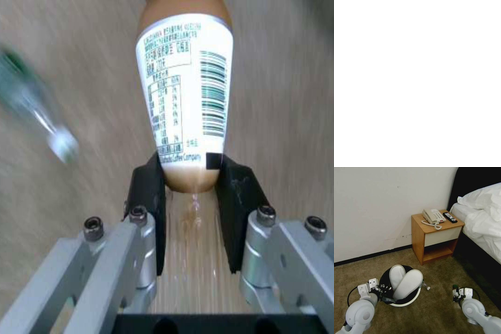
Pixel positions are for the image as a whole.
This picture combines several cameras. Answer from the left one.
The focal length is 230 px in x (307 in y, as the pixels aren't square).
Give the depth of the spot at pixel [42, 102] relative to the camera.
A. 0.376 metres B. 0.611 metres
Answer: A
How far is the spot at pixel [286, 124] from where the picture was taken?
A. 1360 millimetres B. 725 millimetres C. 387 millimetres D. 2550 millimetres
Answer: C
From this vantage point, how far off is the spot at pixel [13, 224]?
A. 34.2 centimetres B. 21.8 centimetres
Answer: A
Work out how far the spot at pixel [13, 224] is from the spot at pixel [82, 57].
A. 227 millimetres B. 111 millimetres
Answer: A
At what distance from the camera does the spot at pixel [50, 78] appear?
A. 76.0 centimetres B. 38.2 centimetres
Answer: B
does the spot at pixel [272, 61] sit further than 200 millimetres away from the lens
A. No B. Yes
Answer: B
